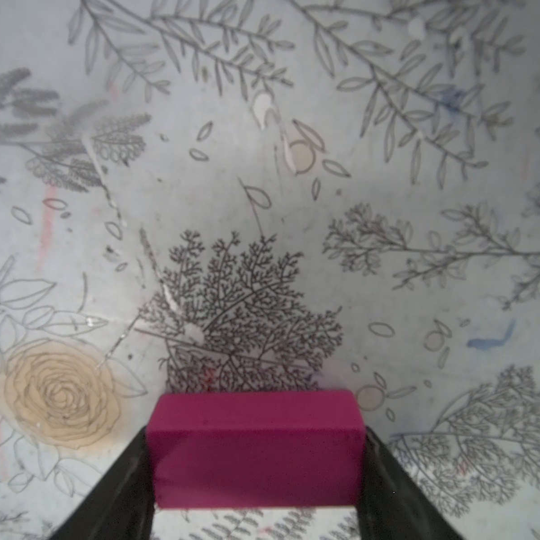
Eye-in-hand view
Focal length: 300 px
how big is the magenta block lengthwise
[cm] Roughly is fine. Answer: 6 centimetres.
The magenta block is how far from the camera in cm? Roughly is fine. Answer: 8 centimetres.
